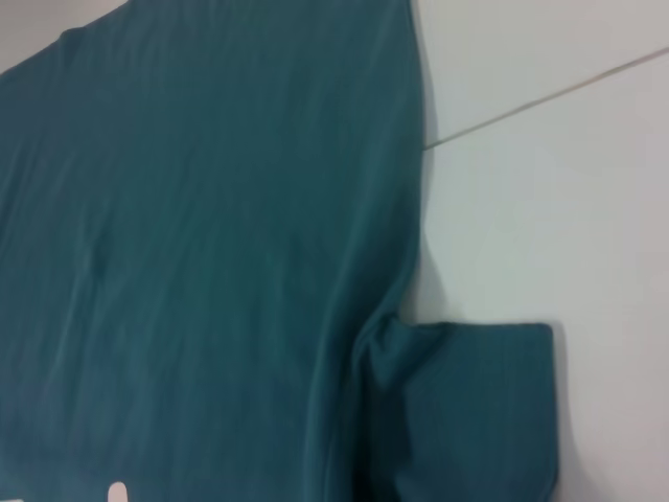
Question: What's the range from the camera to the surface at (63, 222)?
Answer: 47.2 cm

Question: Tell me the distance between the camera and the surface at (323, 76).
Answer: 41.2 cm

Question: Report the point-to-point distance between the surface at (323, 76) and the surface at (123, 333).
Answer: 20.3 cm

Question: Depth of the surface at (479, 339) from the viewer?
Answer: 26.8 cm

